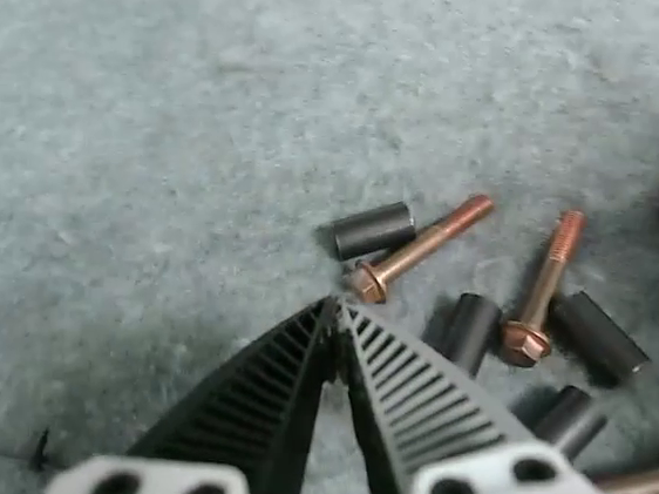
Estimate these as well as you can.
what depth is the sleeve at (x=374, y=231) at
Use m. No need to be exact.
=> Looks like 0.22 metres.
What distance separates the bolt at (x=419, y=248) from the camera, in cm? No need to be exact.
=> Approximately 22 centimetres.
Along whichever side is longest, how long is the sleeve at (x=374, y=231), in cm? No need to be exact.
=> I'd say 3 centimetres.
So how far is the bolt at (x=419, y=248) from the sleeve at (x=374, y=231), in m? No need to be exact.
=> The distance is about 0.02 metres.
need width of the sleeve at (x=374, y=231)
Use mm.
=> Best guess: 17 millimetres.
